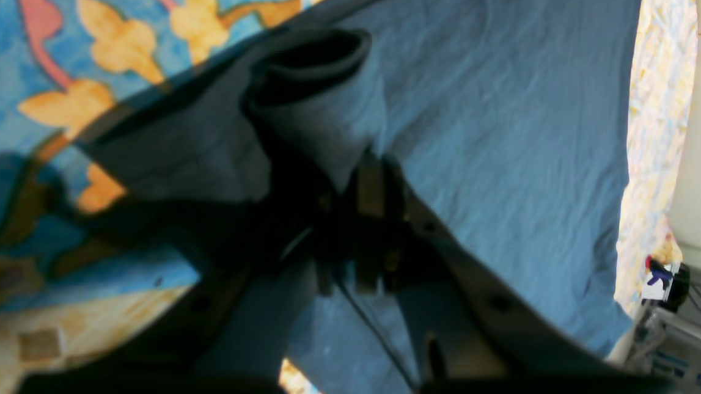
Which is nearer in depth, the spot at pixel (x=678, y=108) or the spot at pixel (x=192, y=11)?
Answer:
spot at pixel (x=192, y=11)
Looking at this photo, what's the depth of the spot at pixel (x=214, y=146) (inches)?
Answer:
3.3
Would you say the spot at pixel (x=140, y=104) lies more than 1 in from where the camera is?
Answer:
yes
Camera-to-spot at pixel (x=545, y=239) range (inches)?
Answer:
10.5
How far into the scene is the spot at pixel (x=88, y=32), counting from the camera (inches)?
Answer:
2.7
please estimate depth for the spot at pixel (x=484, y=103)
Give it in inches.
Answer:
6.5
